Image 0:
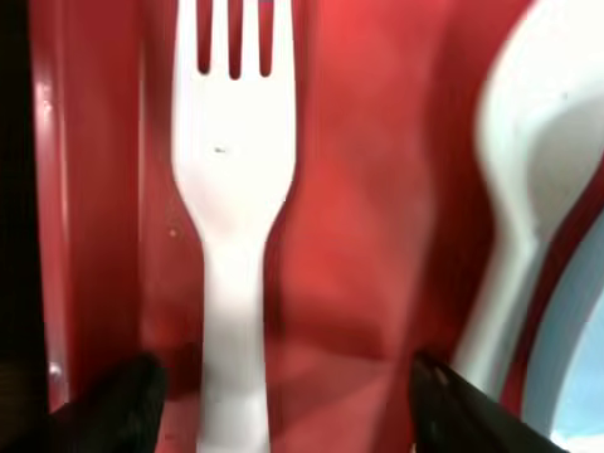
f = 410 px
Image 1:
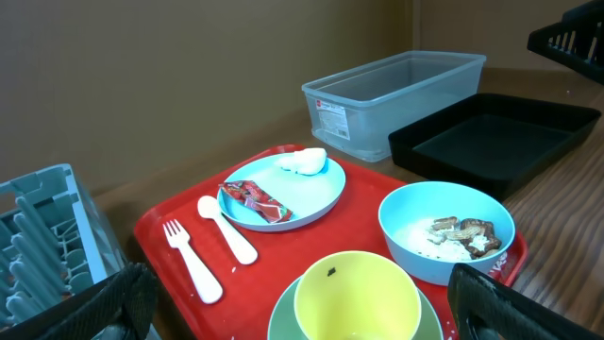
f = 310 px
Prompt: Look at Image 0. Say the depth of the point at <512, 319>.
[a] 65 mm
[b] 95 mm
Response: b

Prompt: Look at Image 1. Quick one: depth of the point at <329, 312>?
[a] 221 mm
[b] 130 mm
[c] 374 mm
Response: a

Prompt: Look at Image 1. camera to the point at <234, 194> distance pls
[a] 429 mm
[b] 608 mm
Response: a

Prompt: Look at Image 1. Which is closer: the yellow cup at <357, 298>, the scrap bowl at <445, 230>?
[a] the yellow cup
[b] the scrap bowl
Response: a

